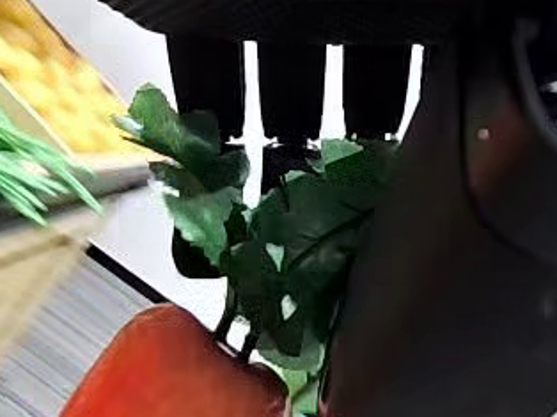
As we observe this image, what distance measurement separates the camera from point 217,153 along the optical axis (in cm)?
12.7

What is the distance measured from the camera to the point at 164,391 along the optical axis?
0.346 ft

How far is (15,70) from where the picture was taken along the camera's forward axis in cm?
72.8

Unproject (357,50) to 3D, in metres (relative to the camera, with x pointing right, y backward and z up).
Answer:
(0.018, -0.115, 0.034)

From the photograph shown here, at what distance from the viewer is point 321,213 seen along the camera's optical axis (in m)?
0.103

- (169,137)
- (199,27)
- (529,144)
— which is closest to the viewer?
(529,144)

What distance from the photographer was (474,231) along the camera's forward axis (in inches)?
2.30

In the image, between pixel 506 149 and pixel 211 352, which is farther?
pixel 211 352

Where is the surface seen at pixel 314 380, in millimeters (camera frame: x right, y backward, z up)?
(8, -106, -34)

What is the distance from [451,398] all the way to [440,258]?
0.086 feet

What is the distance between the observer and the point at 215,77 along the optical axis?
124 millimetres

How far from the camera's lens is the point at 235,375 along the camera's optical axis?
0.107m

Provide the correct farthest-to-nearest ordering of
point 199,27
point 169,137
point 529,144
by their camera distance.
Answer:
point 169,137 → point 199,27 → point 529,144

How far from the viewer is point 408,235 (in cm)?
6.7

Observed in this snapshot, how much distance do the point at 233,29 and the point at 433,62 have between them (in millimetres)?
35

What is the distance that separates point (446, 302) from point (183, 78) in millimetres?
84

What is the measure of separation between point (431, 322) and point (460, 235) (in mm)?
15

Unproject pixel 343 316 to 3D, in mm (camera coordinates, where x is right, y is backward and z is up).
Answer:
(11, -88, -18)

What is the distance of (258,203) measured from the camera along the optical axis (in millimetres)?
114

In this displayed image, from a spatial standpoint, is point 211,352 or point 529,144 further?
point 211,352

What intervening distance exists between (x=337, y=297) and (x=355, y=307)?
1.7cm

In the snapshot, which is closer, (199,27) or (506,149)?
(506,149)
